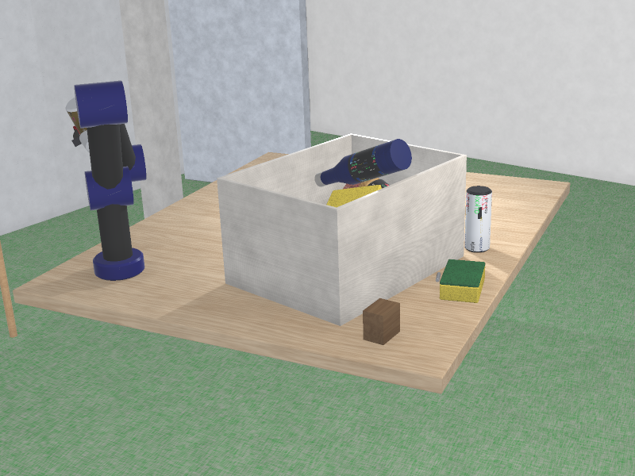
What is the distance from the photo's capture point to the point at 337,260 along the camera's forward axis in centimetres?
147.9

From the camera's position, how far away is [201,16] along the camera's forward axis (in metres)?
4.499

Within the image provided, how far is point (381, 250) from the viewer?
1568 millimetres

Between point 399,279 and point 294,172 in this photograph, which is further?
point 294,172

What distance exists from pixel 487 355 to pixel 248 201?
1.577 m

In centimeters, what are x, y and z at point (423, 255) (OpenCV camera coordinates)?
(20.7, 3.5, 168.0)

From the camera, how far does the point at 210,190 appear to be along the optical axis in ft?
7.446

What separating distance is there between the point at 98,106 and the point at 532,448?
1.571m

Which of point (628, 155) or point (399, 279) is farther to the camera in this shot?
point (628, 155)

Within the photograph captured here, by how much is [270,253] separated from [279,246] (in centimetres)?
3.3

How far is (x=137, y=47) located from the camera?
3210 mm

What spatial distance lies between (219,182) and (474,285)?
20.25 inches

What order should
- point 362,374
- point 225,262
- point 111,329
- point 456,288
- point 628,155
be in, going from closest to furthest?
point 362,374, point 456,288, point 225,262, point 111,329, point 628,155

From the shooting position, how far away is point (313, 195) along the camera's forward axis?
1.845 metres

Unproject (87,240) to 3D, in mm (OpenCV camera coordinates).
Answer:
(-1087, 13, 4065)

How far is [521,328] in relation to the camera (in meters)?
3.098

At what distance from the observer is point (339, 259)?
147.9 centimetres
